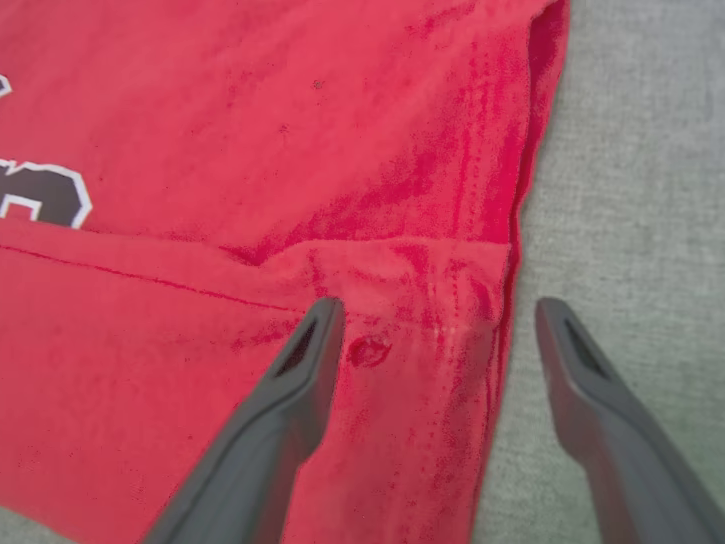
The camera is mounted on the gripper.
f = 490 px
Please compare point [527, 5] and the small dimple at [367, 349] and say which is nearer to the camera.
Answer:
The small dimple at [367, 349]
Which one's further back, point [650, 264] or point [218, 481]?
Answer:
Point [650, 264]
Camera distance of point [506, 116] in centimeters?
Answer:
13.0cm
Could you estimate how far point [372, 84] is from the camera in centimeters?
Answer:
15.7cm
